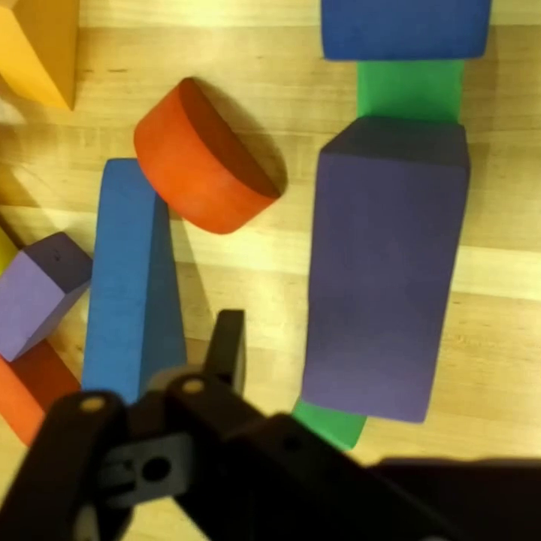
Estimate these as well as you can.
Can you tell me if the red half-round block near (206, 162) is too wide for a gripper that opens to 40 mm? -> Yes.
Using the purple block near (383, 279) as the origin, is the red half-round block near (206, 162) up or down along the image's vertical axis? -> Up.
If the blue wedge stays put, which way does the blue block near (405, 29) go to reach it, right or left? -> Left.
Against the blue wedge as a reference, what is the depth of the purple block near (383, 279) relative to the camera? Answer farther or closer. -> Closer.
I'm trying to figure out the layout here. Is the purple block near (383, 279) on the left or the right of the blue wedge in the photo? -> Right.
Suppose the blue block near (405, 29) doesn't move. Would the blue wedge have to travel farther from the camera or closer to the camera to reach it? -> Closer.
